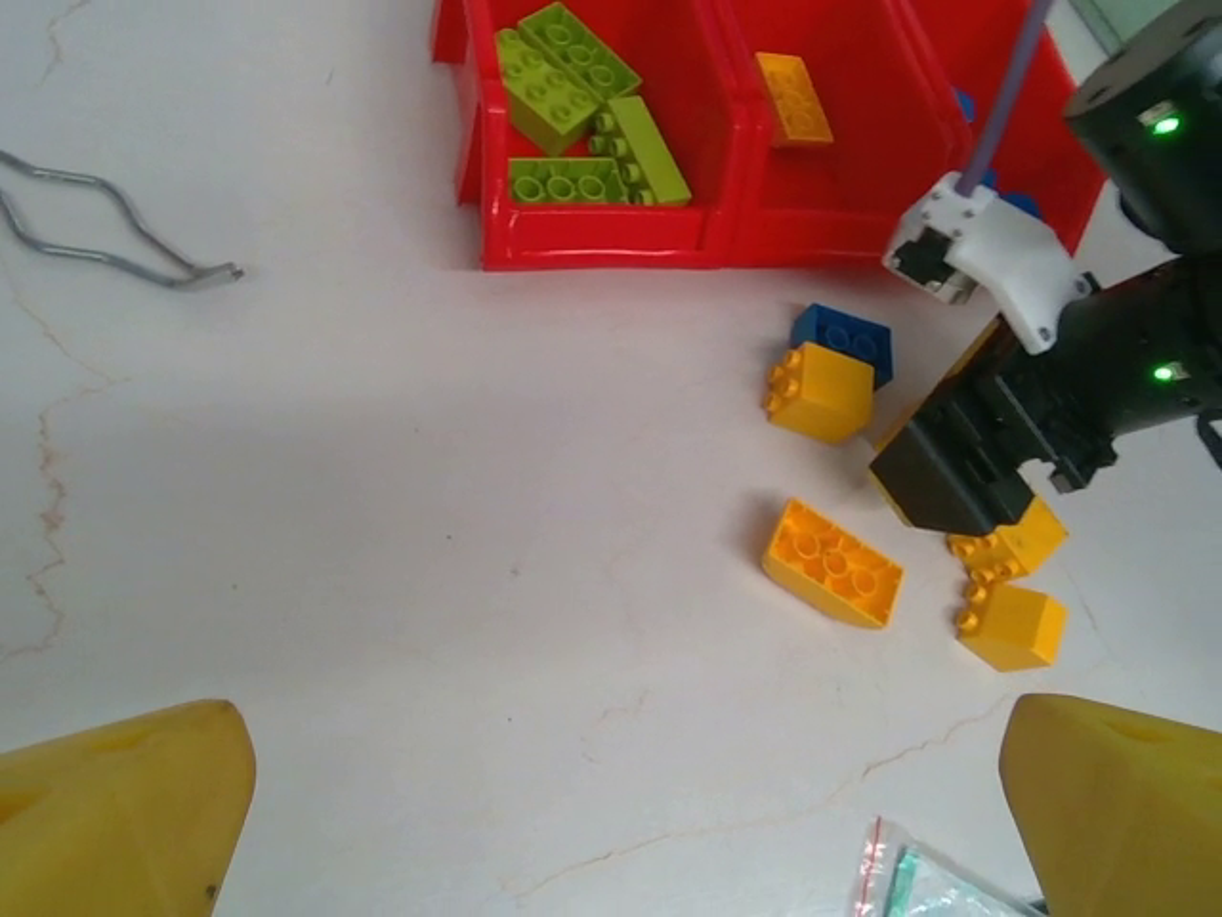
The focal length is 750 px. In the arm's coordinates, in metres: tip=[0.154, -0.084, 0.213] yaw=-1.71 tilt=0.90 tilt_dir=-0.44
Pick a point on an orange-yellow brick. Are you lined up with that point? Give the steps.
Orange-yellow brick: at (833, 572)
Where the gripper would land, going straight down: (434, 763)
Offset right in the image ≈ 0.164 m
Offset up in the image ≈ 0.076 m
Image right, in the arm's axes = (cos(yaw), sin(yaw)) = (cos(-1.71), sin(-1.71)) = (-0.139, -0.990)
Image up, in the arm's axes = (-sin(yaw), cos(yaw)) = (0.990, -0.139)
Move = offset right × image right + offset up × image up = 0.164 × (-0.139, -0.990) + 0.076 × (0.990, -0.139) = (0.052, -0.173) m
Target = tip + move = (0.154, -0.084) + (0.052, -0.173) = (0.206, -0.257) m
Distance to move = √(0.052² + (-0.173)²) = 0.181 m
Lined up (within 0.02 m)? 0.181 ≥ 0.02, so no
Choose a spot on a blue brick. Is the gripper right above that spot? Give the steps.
Blue brick: at (821, 325)
Where the gripper would land, going straight down: (434, 763)
Offset right in the image ≈ 0.176 m
Offset up in the image ≈ 0.206 m
Image right, in the arm's axes = (cos(yaw), sin(yaw)) = (cos(-1.71), sin(-1.71)) = (-0.139, -0.990)
Image up, in the arm's axes = (-sin(yaw), cos(yaw)) = (0.990, -0.139)
Move = offset right × image right + offset up × image up = 0.176 × (-0.139, -0.990) + 0.206 × (0.990, -0.139) = (0.179, -0.203) m
Target = tip + move = (0.154, -0.084) + (0.179, -0.203) = (0.333, -0.287) m
Distance to move = √(0.179² + (-0.203)²) = 0.271 m
Lined up (within 0.02 m)? 0.271 ≥ 0.02, so no
